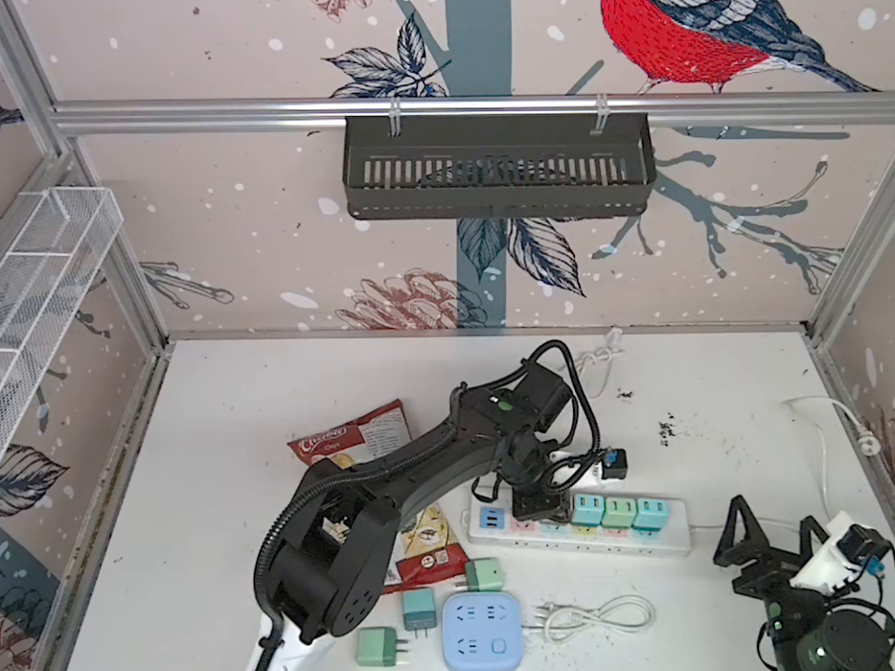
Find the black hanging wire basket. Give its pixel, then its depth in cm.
(395, 166), 95.6 cm
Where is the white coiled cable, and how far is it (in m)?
(625, 610), 0.908 m
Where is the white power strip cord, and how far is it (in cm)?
(869, 444), 110.5 cm
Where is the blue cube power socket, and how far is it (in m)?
(482, 636), 0.864 m
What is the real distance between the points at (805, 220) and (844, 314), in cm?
21.4
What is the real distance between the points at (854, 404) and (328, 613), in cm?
100.2
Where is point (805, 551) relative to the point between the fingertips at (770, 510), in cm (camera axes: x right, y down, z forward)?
4.2, 4.8, 0.5
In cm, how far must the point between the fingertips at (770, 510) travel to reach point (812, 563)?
10.7
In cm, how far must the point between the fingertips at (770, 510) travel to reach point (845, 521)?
11.9
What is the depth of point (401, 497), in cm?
58.9
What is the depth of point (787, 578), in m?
0.703
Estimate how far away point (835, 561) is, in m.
0.676
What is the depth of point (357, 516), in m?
0.611
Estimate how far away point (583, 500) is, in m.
0.935
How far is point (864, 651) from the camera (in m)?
0.600
